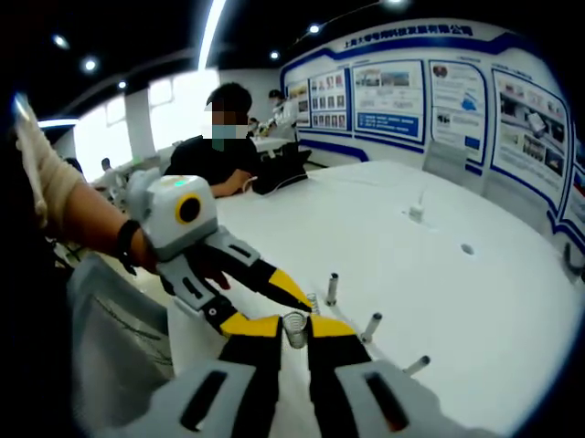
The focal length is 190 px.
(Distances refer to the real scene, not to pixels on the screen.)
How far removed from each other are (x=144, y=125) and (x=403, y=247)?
4.90m

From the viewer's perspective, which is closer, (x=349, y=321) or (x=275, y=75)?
(x=349, y=321)

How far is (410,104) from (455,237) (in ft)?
7.08

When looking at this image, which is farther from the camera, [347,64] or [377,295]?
[347,64]

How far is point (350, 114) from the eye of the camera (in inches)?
100.81

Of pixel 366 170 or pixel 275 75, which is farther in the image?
pixel 275 75

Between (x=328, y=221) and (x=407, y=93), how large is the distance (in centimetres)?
229.5

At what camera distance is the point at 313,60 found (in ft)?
8.70

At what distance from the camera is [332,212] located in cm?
50.0

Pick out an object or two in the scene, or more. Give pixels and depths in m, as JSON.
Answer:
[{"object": "held spring", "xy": [294, 333], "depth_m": 0.109}]

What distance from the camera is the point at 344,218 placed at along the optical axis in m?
0.47

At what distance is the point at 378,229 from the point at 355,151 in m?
2.80

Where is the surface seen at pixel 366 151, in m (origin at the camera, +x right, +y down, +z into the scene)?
(1.076, -1.126, 2.607)

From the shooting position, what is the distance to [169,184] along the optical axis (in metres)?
0.14

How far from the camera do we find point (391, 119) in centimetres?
197.1

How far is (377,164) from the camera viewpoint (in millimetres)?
944

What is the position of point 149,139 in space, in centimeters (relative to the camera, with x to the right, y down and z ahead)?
(-326.2, -192.9, 303.0)

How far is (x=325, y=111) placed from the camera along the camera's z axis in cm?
302.0
